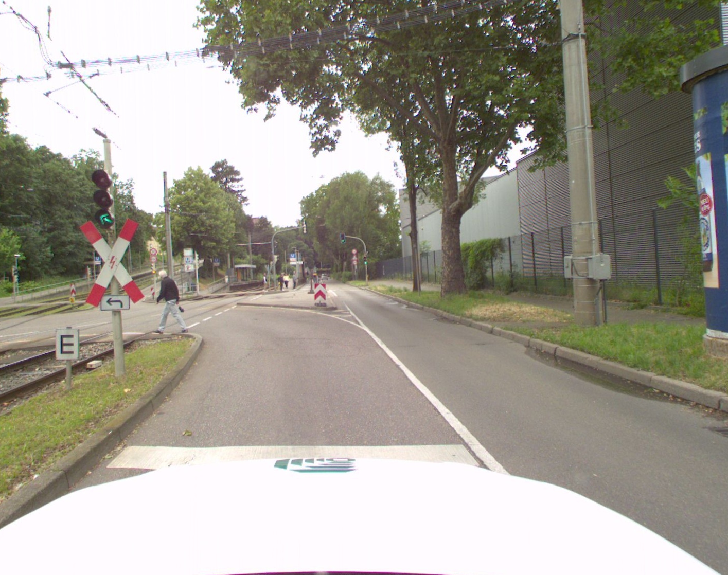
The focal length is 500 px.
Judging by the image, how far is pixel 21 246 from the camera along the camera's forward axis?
52.5 meters

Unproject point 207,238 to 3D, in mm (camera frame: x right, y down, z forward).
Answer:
(-18868, -5708, 57077)

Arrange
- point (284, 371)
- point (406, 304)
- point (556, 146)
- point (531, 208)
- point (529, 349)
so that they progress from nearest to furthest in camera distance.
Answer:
point (284, 371), point (529, 349), point (556, 146), point (406, 304), point (531, 208)

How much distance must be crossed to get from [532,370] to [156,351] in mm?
6573

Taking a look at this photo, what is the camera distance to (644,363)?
7.53 m

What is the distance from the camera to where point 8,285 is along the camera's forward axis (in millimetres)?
47322

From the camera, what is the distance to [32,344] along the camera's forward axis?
12.4 m

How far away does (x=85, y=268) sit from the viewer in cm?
6801

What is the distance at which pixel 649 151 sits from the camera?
61.0ft

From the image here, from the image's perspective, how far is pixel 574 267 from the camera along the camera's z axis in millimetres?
11222

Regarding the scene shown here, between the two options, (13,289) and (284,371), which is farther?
(13,289)

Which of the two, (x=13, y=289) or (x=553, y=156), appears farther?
(x=13, y=289)

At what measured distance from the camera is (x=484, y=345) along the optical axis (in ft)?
35.5

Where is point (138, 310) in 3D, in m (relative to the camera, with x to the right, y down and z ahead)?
(-12.47, 1.26, 26.12)

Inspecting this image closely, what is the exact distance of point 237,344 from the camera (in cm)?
1079

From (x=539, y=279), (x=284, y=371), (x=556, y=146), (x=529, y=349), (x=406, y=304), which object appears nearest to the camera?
(x=284, y=371)

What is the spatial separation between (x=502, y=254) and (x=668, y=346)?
17346 millimetres

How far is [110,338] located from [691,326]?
12780 mm

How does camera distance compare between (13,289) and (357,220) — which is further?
(357,220)

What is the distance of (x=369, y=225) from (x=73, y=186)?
4085cm

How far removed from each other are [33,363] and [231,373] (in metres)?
5.49

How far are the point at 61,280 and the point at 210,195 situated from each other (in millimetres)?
22254

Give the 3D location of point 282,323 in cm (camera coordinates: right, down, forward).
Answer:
(-263, 111, 1544)
